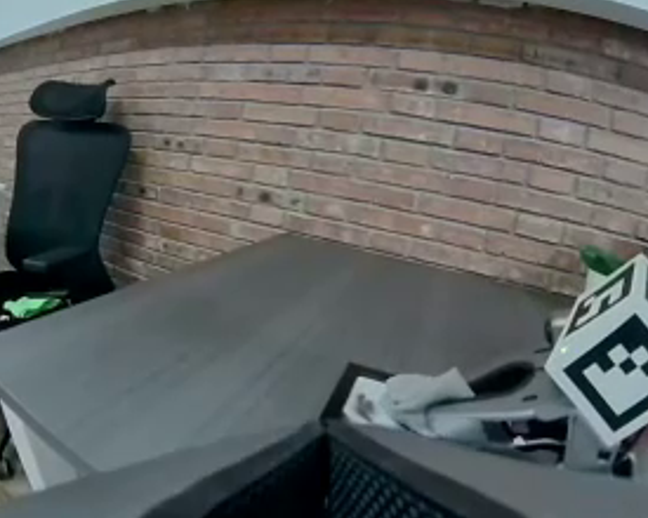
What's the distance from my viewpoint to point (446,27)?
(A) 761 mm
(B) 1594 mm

(A) 761 mm

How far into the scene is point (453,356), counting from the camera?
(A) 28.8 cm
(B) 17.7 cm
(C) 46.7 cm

(C) 46.7 cm

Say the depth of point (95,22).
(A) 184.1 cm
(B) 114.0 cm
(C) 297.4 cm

(B) 114.0 cm

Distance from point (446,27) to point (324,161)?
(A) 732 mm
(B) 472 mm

(B) 472 mm

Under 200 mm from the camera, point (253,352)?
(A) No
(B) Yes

(A) No

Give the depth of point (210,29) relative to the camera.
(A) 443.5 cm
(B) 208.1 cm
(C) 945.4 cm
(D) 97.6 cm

(D) 97.6 cm

